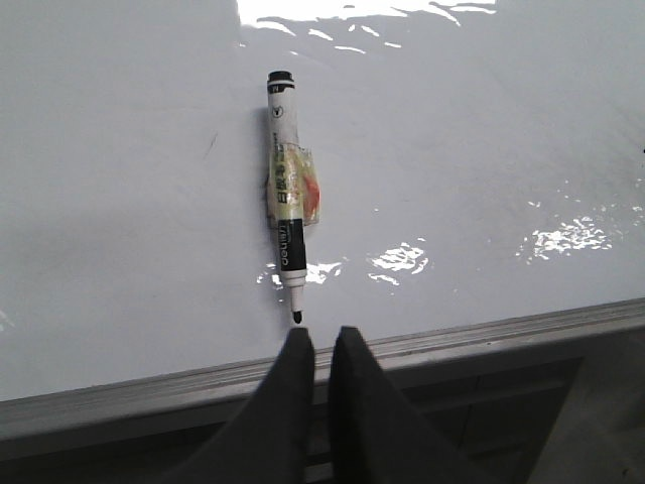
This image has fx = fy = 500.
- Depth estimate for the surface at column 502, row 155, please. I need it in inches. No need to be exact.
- 13 in
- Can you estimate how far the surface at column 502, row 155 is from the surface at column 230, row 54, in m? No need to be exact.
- 0.18 m
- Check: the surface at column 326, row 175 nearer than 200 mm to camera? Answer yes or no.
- no
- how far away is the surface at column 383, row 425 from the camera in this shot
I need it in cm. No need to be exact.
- 8 cm
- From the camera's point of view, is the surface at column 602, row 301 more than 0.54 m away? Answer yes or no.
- no
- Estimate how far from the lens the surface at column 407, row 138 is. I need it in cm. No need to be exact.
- 31 cm
